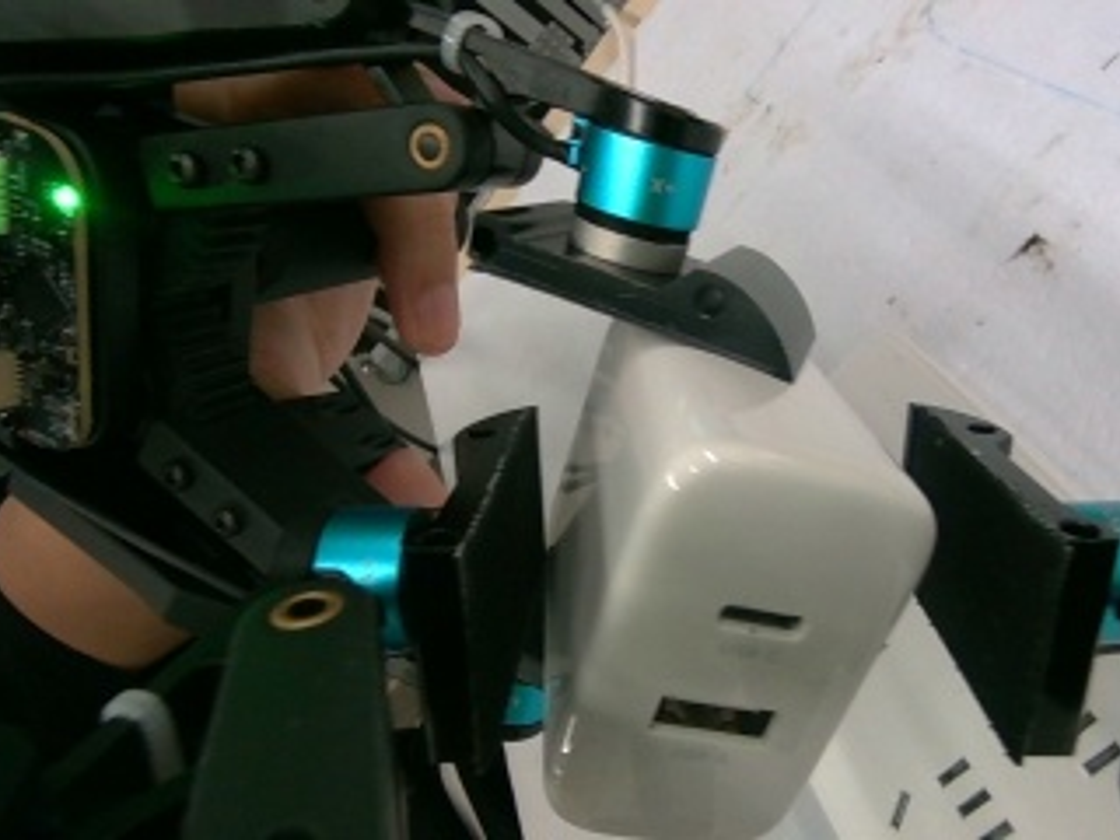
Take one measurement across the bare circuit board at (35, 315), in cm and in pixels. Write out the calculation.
Actual size ≈ 3.7 cm
Opposite edges: (15, 118), (49, 445)
Size in the image = √((49 − 15)² + (445 − 118)²) = 329 px
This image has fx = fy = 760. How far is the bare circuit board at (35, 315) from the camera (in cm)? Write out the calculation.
Distance from the camera = focal length × actual size / size in the image = 760 × 3.7 / 329 = 8.5 cm
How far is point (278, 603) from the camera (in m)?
0.077
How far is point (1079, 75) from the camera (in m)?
0.220
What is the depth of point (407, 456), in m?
0.138
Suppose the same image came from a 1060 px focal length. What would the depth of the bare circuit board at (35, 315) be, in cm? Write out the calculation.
Distance from the camera = focal length × actual size / size in the image = 1060 × 3.7 / 329 = 11.9 cm
